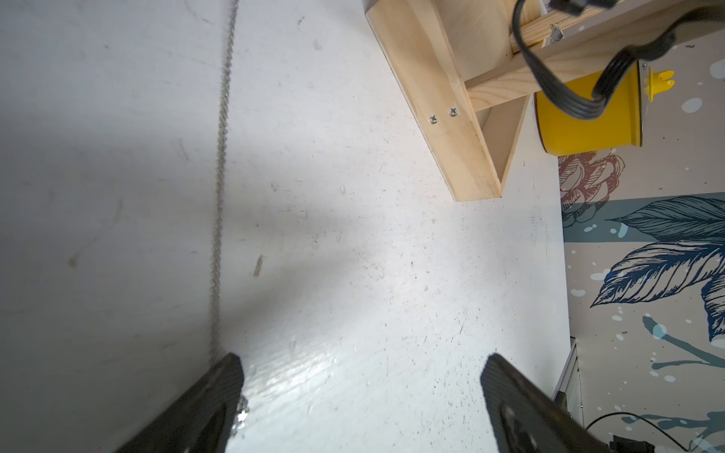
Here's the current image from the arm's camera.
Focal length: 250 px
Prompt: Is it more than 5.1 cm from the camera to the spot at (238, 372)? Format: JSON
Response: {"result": true}

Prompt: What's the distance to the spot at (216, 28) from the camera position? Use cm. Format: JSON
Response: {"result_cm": 9.8}

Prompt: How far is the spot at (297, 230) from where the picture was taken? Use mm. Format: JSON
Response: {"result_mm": 118}

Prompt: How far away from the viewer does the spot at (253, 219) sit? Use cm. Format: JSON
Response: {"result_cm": 10.4}

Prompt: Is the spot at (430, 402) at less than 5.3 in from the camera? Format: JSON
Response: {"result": false}

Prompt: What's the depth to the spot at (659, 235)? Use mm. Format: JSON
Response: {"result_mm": 500}

